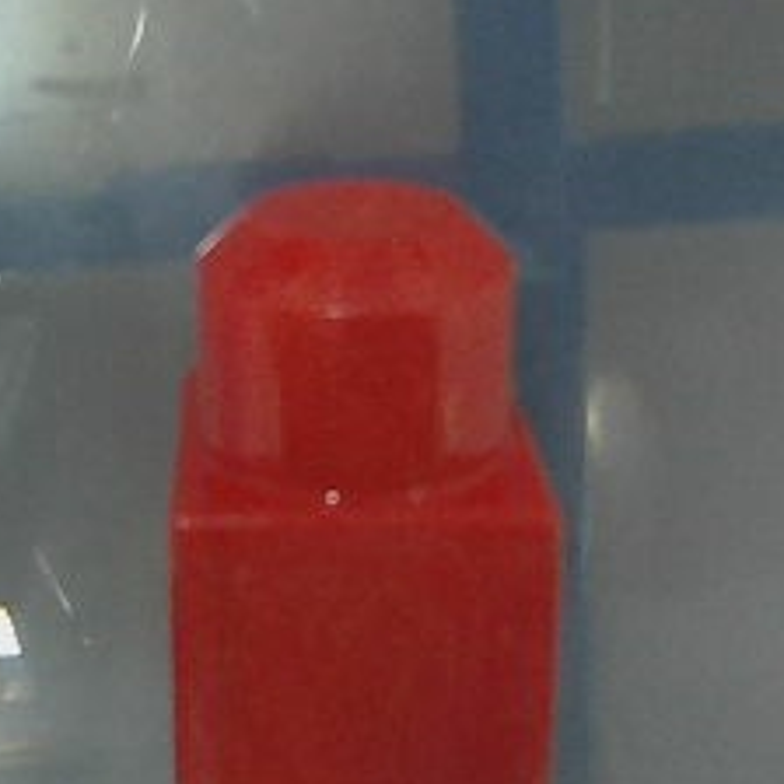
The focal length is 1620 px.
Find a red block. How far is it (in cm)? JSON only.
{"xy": [358, 516], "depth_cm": 12.7}
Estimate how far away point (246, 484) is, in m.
0.131
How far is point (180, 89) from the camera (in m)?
0.155
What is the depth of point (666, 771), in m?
0.178
